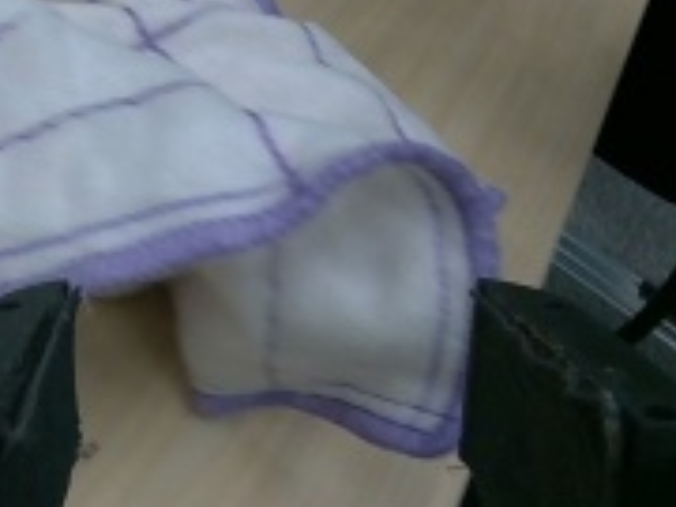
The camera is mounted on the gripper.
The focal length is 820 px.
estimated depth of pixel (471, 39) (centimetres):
34.0
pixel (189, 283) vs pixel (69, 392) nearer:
pixel (69, 392)
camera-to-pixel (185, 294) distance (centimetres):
17.3
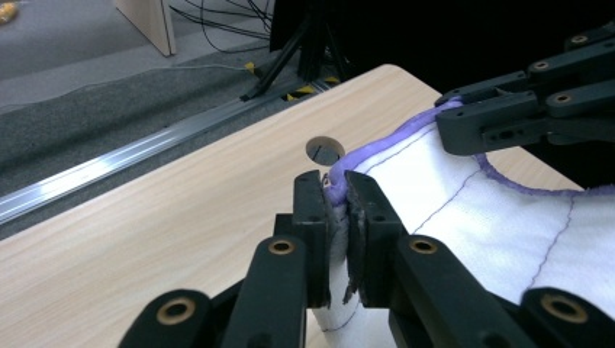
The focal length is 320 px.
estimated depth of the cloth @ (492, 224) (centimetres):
15.0
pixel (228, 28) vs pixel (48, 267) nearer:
pixel (48, 267)
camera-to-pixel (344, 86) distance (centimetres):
47.4
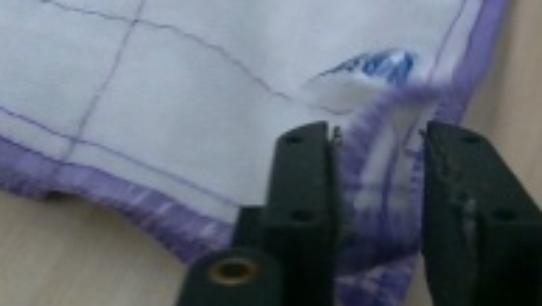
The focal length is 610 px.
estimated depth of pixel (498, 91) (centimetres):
15.1
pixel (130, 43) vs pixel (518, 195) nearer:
pixel (518, 195)
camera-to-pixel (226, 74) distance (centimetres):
15.4
